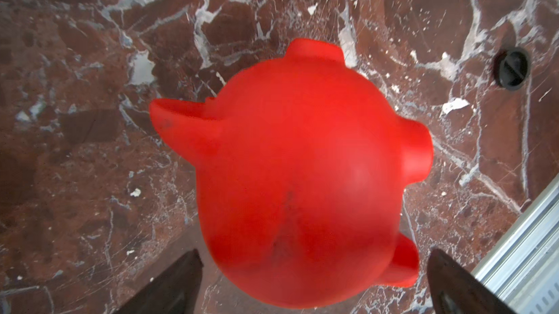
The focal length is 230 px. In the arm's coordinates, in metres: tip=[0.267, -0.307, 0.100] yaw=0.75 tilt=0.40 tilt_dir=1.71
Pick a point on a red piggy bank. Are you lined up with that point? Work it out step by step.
Red piggy bank: at (306, 156)
Going straight down, the gripper lands at: (312, 262)
Gap right in the picture ≈ -0.005 m
Gap up in the picture ≈ 0.044 m
Picture right, in the arm's axes = (cos(yaw), sin(yaw)) = (cos(0.75), sin(0.75)) = (0.732, 0.682)
Picture up, in the arm's axes = (-sin(yaw), cos(yaw)) = (-0.682, 0.732)
Move = gap right * picture right + gap up * picture up = -0.005 * (0.732, 0.682) + 0.044 * (-0.682, 0.732) = (-0.034, 0.029) m
New position = tip + move = (0.267, -0.307) + (-0.034, 0.029) = (0.233, -0.278) m
Length of the move = sqrt((-0.034)^2 + 0.029^2) = 0.045 m
Lined up (within 0.02 m)? 0.045 >= 0.02, so no
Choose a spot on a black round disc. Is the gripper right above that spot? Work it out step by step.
Black round disc: at (513, 59)
Going straight down, the gripper lands at: (312, 262)
Gap right in the picture ≈ 0.205 m
Gap up in the picture ≈ 0.096 m
Picture right, in the arm's axes = (cos(yaw), sin(yaw)) = (cos(0.75), sin(0.75)) = (0.732, 0.682)
Picture up, in the arm's axes = (-sin(yaw), cos(yaw)) = (-0.682, 0.732)
Move = gap right * picture right + gap up * picture up = 0.205 * (0.732, 0.682) + 0.096 * (-0.682, 0.732) = (0.085, 0.210) m
New position = tip + move = (0.267, -0.307) + (0.085, 0.210) = (0.352, -0.097) m
Length of the move = sqrt(0.085^2 + 0.210^2) = 0.227 m
Lined up (within 0.02 m)? 0.227 >= 0.02, so no
